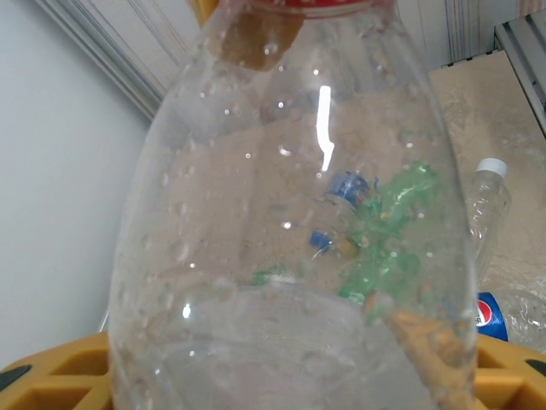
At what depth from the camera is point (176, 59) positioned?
71.7 cm

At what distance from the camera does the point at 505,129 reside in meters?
0.453

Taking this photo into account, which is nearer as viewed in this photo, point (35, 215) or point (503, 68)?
point (503, 68)

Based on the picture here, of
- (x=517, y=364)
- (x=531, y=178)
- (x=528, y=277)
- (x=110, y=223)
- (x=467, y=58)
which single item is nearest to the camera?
(x=517, y=364)

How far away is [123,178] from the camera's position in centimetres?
79.7

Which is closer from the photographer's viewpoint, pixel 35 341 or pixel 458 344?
pixel 458 344

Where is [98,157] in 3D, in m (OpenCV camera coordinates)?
(-0.387, -0.102, 0.749)

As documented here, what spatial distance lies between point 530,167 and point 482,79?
0.188 meters

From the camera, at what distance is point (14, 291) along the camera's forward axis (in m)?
0.566

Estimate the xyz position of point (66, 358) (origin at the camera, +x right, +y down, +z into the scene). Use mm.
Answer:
(-41, 31, 67)

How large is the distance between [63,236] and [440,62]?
31.96 inches

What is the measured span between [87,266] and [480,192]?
71.1 centimetres

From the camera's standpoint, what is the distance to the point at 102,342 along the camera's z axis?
0.243 ft

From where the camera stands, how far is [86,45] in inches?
27.32

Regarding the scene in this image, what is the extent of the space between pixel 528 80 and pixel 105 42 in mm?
776

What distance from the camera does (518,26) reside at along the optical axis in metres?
0.545

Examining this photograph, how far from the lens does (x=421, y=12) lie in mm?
572
